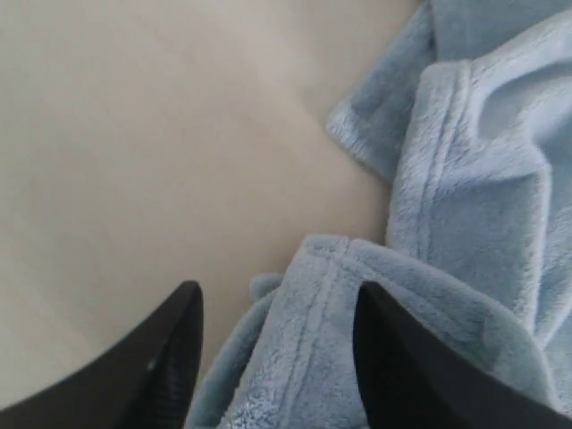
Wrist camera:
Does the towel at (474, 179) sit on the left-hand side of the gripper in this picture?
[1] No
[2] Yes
[1]
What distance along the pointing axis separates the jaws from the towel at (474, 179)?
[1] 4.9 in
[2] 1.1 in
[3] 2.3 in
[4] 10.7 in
[1]
